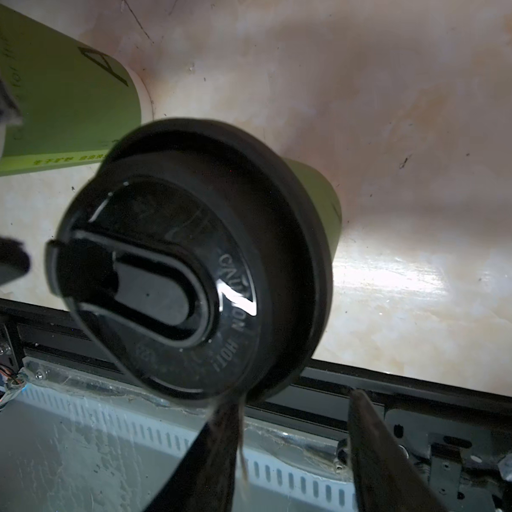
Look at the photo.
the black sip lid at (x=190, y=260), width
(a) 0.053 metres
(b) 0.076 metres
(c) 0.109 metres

b

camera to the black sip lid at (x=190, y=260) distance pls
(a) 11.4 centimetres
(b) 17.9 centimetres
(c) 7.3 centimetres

c

